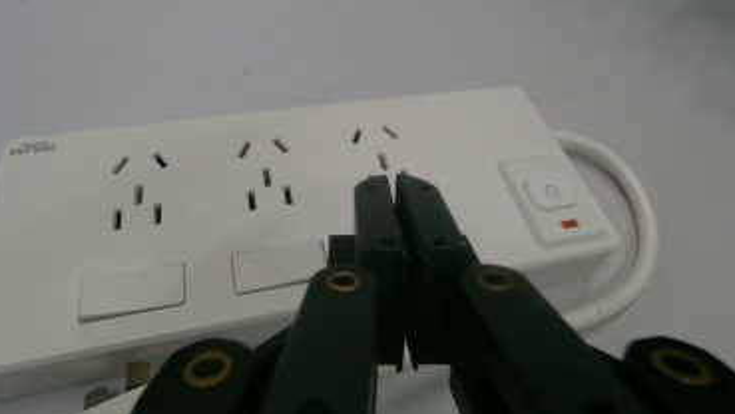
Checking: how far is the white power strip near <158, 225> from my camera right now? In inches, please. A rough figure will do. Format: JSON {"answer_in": 6}
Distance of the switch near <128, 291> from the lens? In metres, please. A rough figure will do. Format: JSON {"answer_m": 0.13}
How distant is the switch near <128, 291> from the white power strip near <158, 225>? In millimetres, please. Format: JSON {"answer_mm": 23}
